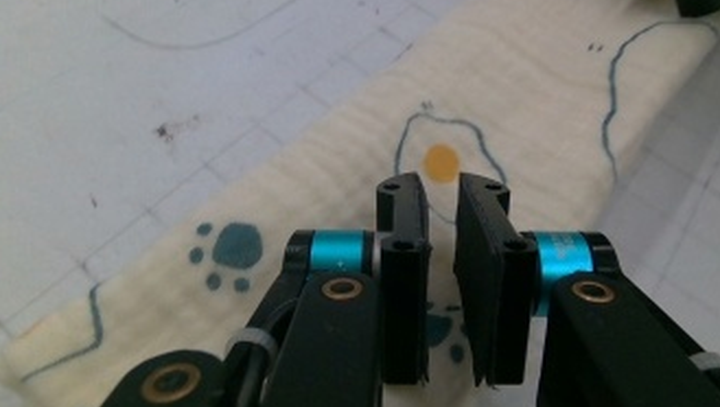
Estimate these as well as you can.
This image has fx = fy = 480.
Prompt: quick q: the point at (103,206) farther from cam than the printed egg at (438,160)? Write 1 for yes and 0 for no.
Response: 1

